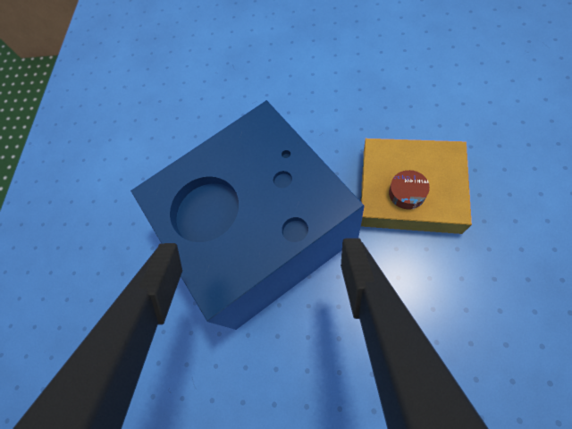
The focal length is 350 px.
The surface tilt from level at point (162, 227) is 0°.
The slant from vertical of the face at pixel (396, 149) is 90°.
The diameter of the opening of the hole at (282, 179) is 11 mm.
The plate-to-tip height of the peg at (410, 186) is 10 mm.
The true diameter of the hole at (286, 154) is 6 mm.
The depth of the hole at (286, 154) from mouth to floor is 4 mm.
